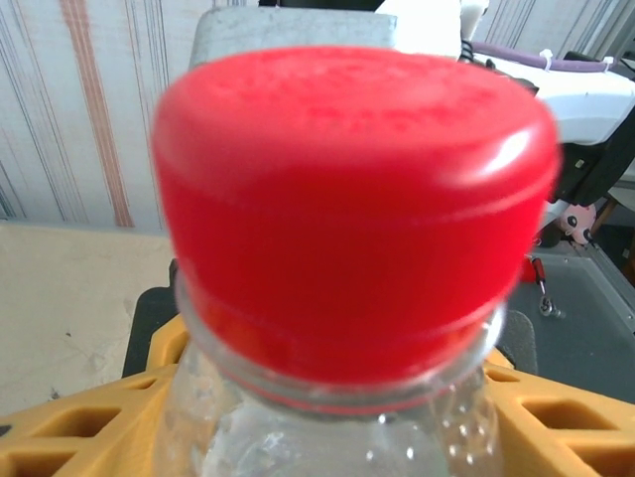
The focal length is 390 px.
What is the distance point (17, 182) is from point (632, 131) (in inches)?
36.12

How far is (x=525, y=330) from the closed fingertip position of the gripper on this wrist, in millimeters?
63

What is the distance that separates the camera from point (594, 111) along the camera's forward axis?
308mm

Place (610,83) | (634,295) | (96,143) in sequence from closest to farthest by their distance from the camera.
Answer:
(610,83)
(96,143)
(634,295)

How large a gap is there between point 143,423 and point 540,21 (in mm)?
715

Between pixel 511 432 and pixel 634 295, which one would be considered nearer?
pixel 511 432

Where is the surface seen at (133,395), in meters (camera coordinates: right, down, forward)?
(-0.035, 0.031, 0.074)

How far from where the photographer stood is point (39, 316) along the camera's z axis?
56.7 centimetres

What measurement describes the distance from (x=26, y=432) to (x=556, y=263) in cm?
94.8

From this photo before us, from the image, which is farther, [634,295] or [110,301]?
[634,295]

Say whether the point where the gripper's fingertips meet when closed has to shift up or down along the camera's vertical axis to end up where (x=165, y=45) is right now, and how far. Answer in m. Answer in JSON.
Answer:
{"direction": "up", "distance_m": 0.318}

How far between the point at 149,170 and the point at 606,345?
0.88 m

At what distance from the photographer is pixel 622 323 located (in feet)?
2.36

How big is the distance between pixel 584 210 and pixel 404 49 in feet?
3.39

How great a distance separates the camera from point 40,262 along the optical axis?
2.099ft

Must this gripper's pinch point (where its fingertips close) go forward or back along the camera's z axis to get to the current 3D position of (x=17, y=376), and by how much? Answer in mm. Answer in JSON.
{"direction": "forward", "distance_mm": 408}

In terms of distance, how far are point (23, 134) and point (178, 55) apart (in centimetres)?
31.6

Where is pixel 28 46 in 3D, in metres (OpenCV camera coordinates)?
(-0.420, -0.279, 0.564)

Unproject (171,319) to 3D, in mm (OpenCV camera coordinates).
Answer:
(-40, 24, 109)

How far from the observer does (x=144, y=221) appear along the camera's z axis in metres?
0.79

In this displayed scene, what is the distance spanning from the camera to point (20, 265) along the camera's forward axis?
62.9cm

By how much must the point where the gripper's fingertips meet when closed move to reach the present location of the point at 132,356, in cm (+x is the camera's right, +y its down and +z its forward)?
(-5.0, -0.2, 1.0)

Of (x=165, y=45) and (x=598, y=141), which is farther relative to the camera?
(x=165, y=45)

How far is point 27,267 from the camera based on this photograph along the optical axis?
0.63 metres

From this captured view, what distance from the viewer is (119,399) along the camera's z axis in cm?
7.3

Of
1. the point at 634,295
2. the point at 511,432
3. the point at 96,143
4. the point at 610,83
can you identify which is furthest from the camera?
the point at 634,295

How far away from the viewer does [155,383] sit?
0.08m
